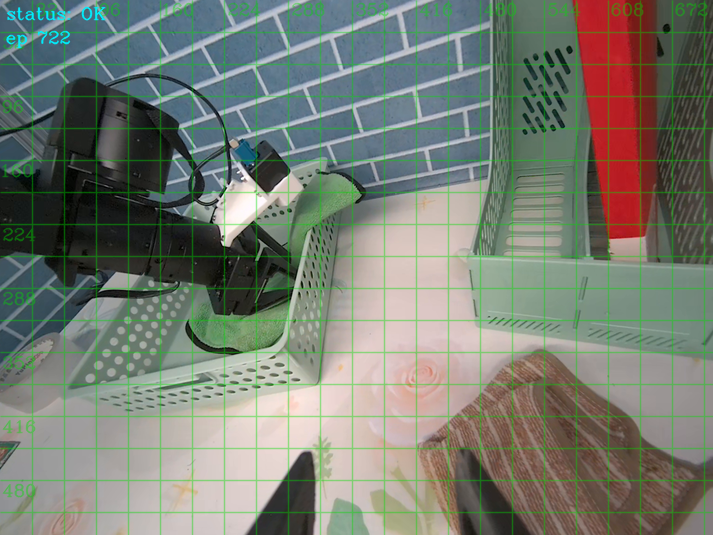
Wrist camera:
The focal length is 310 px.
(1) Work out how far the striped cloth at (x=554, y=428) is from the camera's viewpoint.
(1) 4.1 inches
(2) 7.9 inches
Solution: (2) 7.9 inches
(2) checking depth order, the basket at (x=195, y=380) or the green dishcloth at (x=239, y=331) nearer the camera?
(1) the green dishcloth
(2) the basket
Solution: (2) the basket
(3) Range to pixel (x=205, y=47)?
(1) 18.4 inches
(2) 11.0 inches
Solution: (1) 18.4 inches
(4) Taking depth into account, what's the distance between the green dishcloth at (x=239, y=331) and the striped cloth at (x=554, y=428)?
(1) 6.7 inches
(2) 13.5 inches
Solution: (2) 13.5 inches
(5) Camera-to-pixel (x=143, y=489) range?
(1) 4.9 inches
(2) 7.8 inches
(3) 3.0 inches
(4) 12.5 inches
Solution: (4) 12.5 inches
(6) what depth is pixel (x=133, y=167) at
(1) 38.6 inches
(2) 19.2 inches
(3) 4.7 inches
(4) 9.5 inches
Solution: (4) 9.5 inches
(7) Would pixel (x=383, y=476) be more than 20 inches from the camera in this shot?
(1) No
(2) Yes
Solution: (1) No
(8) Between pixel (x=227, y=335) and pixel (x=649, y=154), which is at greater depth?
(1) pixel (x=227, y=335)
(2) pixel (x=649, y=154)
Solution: (1) pixel (x=227, y=335)
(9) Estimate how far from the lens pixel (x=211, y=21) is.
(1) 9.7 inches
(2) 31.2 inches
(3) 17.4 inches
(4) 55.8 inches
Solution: (3) 17.4 inches
